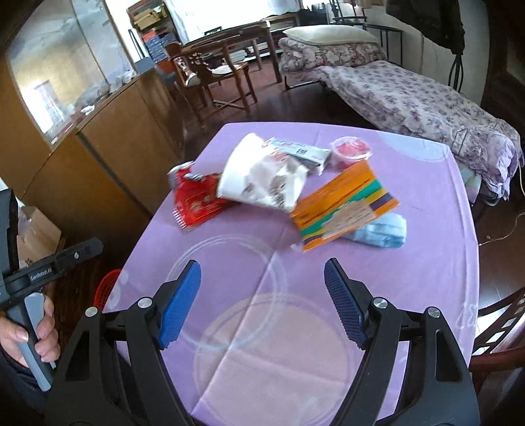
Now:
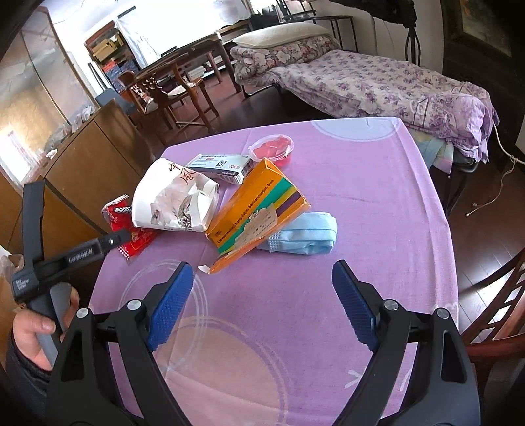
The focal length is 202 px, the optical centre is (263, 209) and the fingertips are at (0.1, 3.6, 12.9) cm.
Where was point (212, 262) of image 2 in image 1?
[302, 242]
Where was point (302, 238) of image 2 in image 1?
[383, 232]
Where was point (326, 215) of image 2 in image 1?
[400, 217]
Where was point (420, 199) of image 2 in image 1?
[460, 218]
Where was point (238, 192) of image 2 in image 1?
[334, 182]
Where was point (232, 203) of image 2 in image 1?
[327, 191]
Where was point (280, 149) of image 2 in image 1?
[359, 152]
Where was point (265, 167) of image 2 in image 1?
[364, 167]
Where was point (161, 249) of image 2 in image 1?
[230, 223]
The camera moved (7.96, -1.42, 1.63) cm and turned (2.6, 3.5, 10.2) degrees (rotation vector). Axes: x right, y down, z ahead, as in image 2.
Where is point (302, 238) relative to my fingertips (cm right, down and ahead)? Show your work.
In image 1: (383, 232)
Lens distortion: too large to triangulate
Depth by eye ≈ 16.5 cm
Right of the camera = (x − centre x) × depth / focal length = (302 − 263) × 16.5 / 202 = 3.2 cm
Down from the camera = (y − centre y) × depth / focal length = (238 − 209) × 16.5 / 202 = 2.4 cm
From the fingertips = (right, down, depth) − fingertips = (3.2, 2.4, 16.5) − (0.1, 3.6, 12.9) = (3.1, -1.2, 3.6) cm
Between the fingers? no
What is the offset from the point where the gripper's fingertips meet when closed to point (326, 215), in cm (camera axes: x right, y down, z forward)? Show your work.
In image 1: (400, 217)
Lens distortion: too large to triangulate
Depth by eye ≈ 17.2 cm
Right of the camera ≈ 5.6 cm
Down from the camera ≈ 0.5 cm
From the fingertips = (right, down, depth) − fingertips = (5.6, 0.5, 17.2) − (0.1, 3.6, 12.9) = (5.5, -3.1, 4.3) cm
Between the fingers? no
